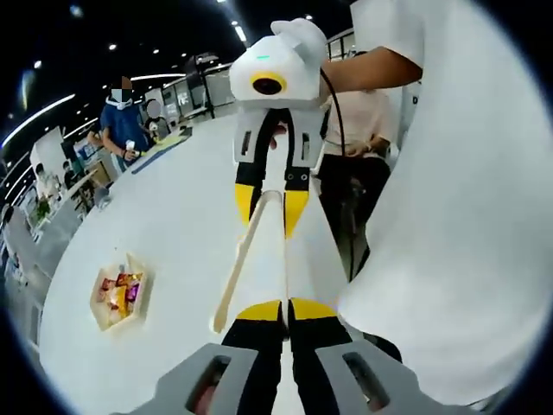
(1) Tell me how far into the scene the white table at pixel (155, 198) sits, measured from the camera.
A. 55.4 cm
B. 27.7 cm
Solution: A. 55.4 cm
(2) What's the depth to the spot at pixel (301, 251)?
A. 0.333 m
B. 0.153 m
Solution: A. 0.333 m
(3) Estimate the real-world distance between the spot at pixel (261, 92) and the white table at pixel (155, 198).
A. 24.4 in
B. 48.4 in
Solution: A. 24.4 in
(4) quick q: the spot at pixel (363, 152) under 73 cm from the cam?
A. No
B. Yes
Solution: A. No
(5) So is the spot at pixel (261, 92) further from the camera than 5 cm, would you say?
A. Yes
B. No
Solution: A. Yes
